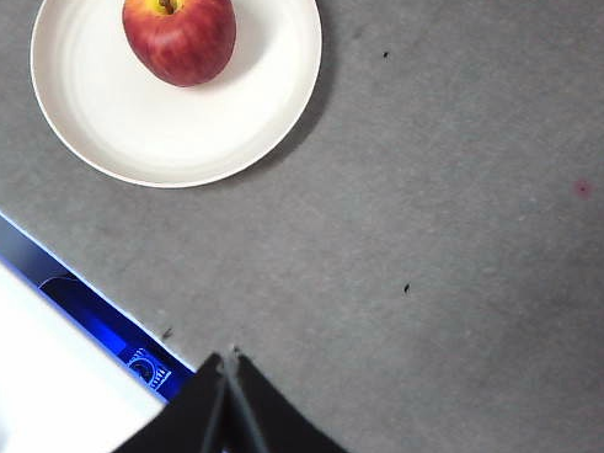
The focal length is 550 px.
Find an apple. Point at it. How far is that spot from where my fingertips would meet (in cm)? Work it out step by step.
Where the fingertips would meet: at (233, 365), depth ≈ 13.4 cm
Apple: at (181, 22), depth ≈ 33.6 cm
Forward = object depth - fingertip depth = 33.6 - 13.4 = 20.2 cm
Right of the fingertips ≈ -3.2 cm
Down from the fingertips ≈ -16.8 cm
Total distance = √(forward² + right² + down²) = √(20.2² + (-3.2)² + (-16.8)²) = 26.5 cm
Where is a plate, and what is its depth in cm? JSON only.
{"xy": [115, 112], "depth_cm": 39.8}
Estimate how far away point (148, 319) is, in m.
0.38
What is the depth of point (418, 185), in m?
0.38
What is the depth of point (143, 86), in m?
0.40
